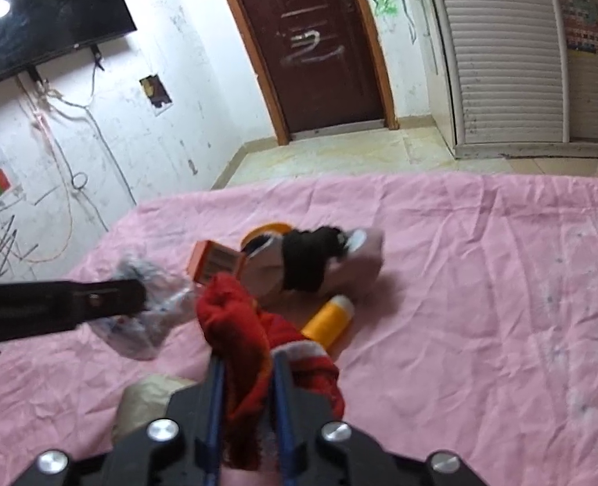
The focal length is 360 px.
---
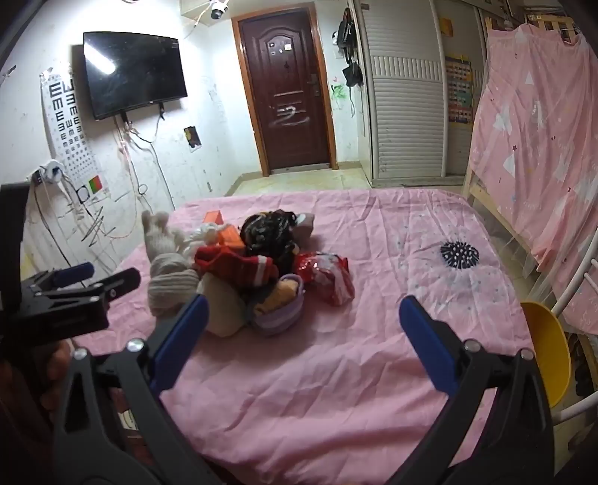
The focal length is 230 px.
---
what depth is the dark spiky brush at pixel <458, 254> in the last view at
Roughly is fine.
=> 23 centimeters
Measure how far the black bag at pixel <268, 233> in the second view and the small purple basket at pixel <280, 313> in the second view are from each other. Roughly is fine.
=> 9 centimeters
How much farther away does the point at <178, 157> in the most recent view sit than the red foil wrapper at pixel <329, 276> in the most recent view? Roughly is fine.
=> 127 centimeters
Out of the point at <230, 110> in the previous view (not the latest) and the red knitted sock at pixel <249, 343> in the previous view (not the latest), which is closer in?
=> the red knitted sock at pixel <249, 343> in the previous view (not the latest)
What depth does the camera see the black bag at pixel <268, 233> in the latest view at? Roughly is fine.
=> 24 centimeters
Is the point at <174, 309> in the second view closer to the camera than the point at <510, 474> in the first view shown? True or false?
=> false
